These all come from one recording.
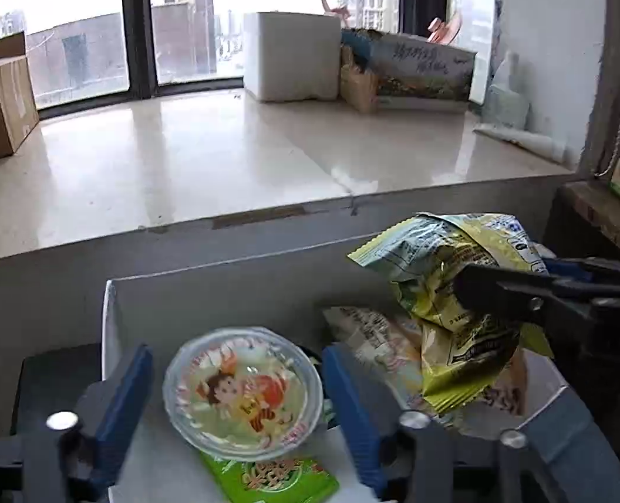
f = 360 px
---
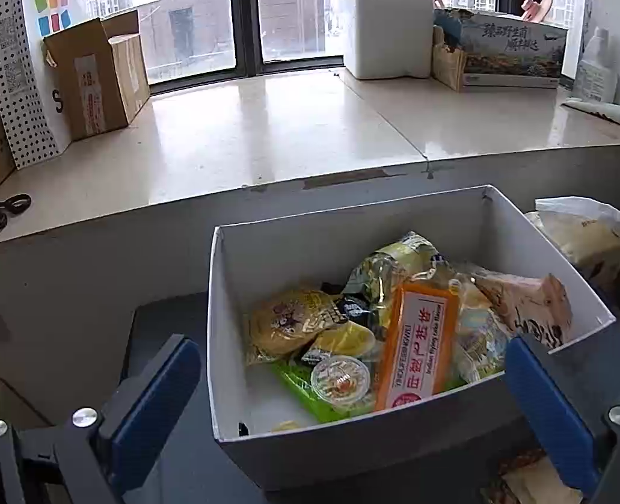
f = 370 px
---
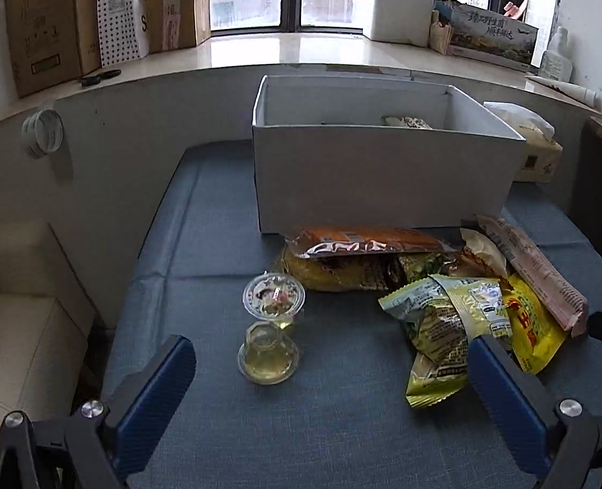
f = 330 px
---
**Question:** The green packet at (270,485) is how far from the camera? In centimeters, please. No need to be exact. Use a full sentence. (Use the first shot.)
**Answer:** The range from the camera to the green packet at (270,485) is 22 centimeters.

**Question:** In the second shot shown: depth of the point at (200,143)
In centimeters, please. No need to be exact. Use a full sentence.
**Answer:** Seen from the camera, the point at (200,143) lies at a depth of 48 centimeters.

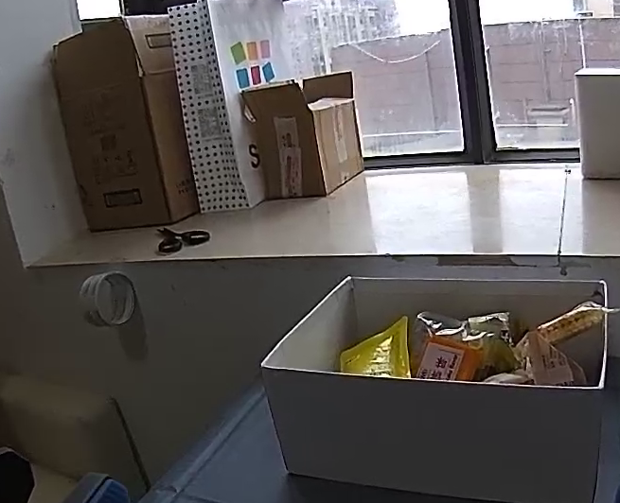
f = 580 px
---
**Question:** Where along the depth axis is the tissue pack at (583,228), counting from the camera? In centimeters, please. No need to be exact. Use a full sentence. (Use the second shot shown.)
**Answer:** The camera sees the tissue pack at (583,228) at a depth of 34 centimeters.

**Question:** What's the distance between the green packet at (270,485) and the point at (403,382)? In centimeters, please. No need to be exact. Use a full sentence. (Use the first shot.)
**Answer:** The estimated distance from the point at (403,382) to the green packet at (270,485) is 13 centimeters.

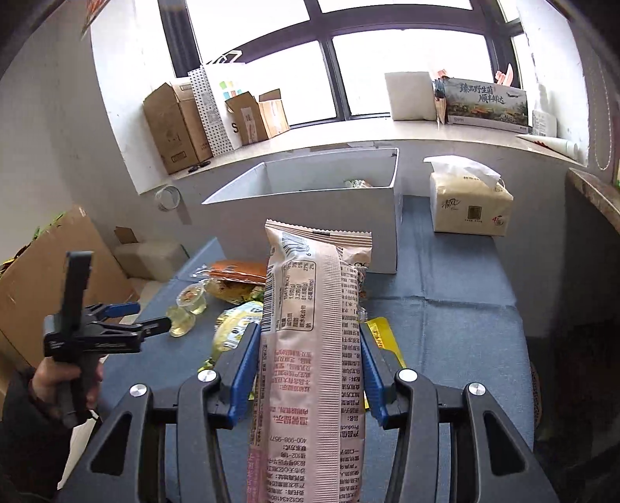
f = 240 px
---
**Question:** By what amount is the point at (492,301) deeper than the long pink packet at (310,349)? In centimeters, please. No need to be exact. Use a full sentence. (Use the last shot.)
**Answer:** The offset in depth of the point at (492,301) relative to the long pink packet at (310,349) is 13 centimeters.

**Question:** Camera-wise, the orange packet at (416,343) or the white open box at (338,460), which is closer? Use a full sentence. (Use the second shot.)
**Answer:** Checking the orange packet at (416,343) against the white open box at (338,460), the one with less depth is the white open box.

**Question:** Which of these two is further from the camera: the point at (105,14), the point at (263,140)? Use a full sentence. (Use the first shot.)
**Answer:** Of the point at (105,14) and the point at (263,140), the one sitting further away is the point at (105,14).

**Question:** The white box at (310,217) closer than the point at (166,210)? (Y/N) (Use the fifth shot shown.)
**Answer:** Y.

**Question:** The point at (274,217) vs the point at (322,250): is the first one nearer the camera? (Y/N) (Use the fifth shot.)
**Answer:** N.

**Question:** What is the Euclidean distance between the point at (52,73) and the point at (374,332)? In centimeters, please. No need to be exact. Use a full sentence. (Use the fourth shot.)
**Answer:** The 3D distance between the point at (52,73) and the point at (374,332) comes to 84 centimeters.

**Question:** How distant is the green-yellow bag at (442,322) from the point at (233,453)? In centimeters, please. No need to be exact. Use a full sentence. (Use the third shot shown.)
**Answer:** The straight-line distance between the point at (233,453) and the green-yellow bag at (442,322) is 17 centimeters.

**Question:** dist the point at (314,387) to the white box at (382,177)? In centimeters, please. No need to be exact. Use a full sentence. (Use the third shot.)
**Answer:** The distance of the point at (314,387) from the white box at (382,177) is about 20 centimeters.

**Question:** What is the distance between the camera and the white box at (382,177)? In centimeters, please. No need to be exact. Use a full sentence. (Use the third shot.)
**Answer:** The photo places the white box at (382,177) at a depth of 31 centimeters.

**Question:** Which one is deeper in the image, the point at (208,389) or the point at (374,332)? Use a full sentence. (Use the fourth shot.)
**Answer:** Of the point at (374,332) and the point at (208,389), the more distant from the viewpoint is the point at (208,389).

